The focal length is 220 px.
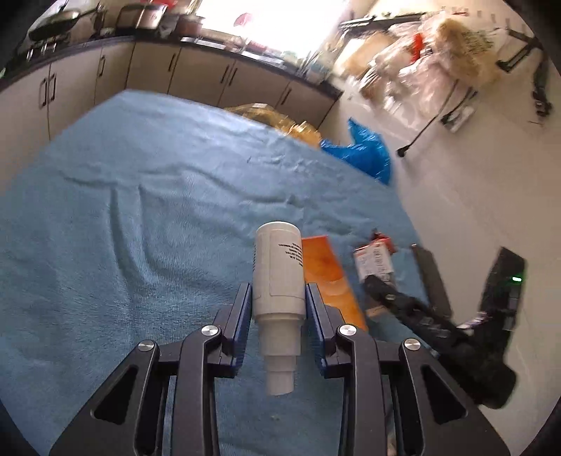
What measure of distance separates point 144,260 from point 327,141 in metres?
0.775

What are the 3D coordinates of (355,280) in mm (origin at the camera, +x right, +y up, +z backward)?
(89, -55, -236)

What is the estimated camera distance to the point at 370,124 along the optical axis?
86.6 centimetres

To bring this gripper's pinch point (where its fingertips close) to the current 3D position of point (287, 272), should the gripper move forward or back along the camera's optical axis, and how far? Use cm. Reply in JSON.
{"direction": "back", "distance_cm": 2.0}

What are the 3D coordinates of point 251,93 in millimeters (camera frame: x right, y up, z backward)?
(-175, 887, -1153)

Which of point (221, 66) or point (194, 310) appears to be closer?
point (194, 310)

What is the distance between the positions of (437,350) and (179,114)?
1.443 feet

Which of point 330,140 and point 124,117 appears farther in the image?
point 330,140

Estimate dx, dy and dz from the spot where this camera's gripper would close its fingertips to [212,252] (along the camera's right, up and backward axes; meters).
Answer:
(-0.056, 0.019, -0.046)

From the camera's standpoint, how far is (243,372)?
12.5cm

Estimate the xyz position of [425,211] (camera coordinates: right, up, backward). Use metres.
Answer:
(0.447, 0.066, -0.543)

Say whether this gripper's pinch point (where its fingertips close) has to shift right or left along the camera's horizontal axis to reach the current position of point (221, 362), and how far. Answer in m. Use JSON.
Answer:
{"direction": "left", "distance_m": 0.021}

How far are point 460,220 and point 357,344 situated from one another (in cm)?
58.6

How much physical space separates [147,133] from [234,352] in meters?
0.291

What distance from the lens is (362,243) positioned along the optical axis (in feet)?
0.964

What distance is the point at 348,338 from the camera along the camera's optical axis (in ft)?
0.238

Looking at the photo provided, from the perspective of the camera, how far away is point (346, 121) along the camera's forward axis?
1.065 meters

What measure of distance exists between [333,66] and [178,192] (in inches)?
69.50

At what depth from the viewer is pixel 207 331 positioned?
0.256ft

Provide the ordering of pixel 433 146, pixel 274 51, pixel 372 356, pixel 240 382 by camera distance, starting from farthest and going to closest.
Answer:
1. pixel 274 51
2. pixel 433 146
3. pixel 240 382
4. pixel 372 356

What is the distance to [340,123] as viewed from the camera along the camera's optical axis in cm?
111.8

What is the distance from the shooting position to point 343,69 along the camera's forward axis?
1142mm

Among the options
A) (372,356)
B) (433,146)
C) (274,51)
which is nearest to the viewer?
(372,356)

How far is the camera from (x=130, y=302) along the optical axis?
117 mm

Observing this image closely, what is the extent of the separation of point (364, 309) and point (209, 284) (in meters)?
0.162

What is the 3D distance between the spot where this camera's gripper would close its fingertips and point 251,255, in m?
0.069

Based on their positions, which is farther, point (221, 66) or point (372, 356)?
point (221, 66)
